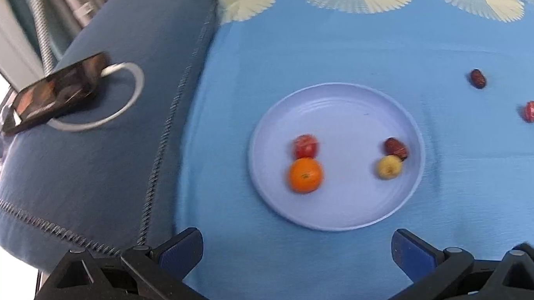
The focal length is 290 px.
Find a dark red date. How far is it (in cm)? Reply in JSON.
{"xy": [395, 147], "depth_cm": 32.7}
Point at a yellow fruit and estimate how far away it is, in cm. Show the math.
Position in the image: (389, 166)
Edges: (375, 167), (402, 167)
Apparent span = 402 − 375 = 27 px
True span ≈ 3.0 cm
Depth = focal length × true span ÷ apparent span = 290 × 3.0 ÷ 27 = 32.2 cm
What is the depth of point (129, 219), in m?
0.256
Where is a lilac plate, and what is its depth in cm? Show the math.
Position in the image: (347, 212)
Edges: (248, 161), (424, 153)
Apparent span = √((424 − 248)² + (161 − 153)²) = 176 px
True span ≈ 20.5 cm
Depth = focal length × true span ÷ apparent span = 290 × 20.5 ÷ 176 = 33.8 cm
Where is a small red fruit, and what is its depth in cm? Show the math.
Position in the image: (306, 146)
Edges: (292, 148), (318, 145)
Apparent span = √((318 − 292)² + (148 − 145)²) = 26 px
True span ≈ 3.0 cm
Depth = focal length × true span ÷ apparent span = 290 × 3.0 ÷ 26 = 33.5 cm
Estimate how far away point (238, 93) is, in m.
0.426
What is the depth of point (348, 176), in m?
0.333
